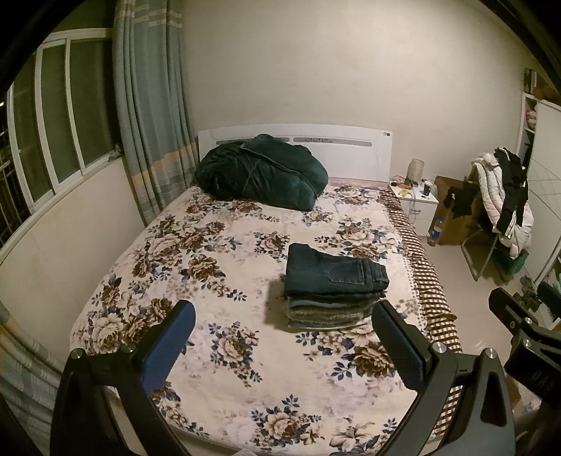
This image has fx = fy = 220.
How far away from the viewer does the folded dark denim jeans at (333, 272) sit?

Roughly 63.4 centimeters.

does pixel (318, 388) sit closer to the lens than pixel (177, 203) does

Yes.

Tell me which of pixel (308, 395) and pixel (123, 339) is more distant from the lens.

Pixel (123, 339).

